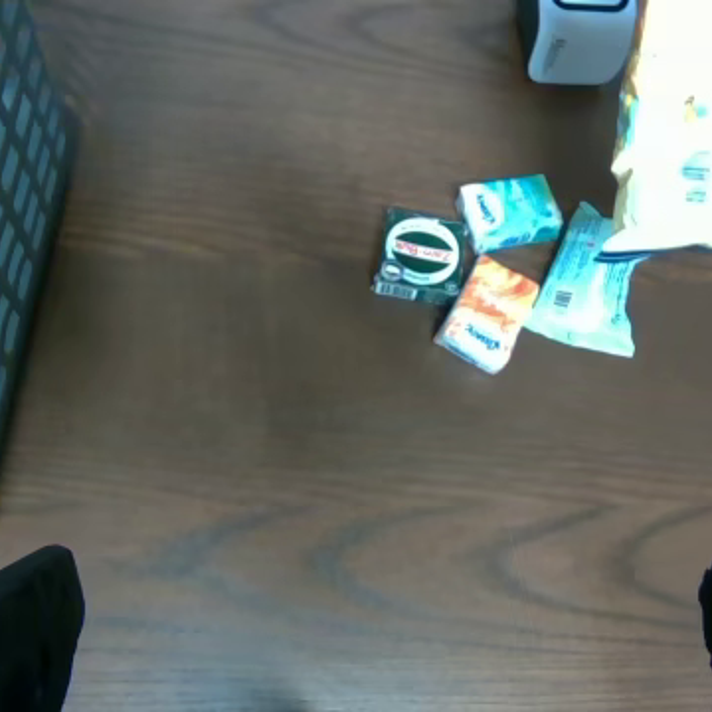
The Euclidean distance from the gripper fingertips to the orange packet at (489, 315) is 38.1 cm.
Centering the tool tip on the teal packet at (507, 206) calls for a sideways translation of 9.2 cm to the right.
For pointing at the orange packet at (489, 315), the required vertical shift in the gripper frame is down.
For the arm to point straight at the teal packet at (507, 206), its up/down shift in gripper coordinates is 4.2 cm down.
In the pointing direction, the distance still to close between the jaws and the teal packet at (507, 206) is 42.6 cm.
